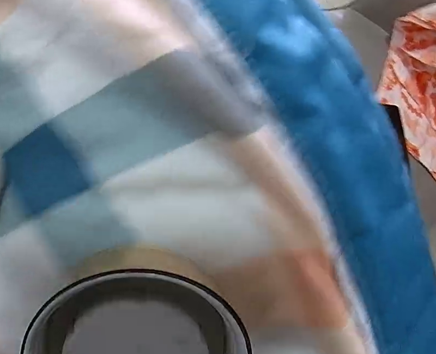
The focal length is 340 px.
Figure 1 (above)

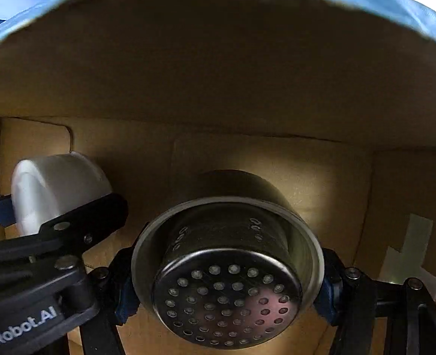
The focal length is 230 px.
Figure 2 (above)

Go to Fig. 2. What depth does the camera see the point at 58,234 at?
72 mm from the camera.
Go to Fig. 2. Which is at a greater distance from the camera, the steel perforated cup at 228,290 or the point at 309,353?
The point at 309,353 is the farther one.
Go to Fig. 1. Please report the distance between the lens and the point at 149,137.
It's 103 mm away.
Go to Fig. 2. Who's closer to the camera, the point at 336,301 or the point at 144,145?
The point at 336,301, I think.
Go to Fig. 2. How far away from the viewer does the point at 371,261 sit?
106 mm or so.
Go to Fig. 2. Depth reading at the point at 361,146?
The depth is 111 mm.
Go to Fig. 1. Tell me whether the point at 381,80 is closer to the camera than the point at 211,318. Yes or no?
No
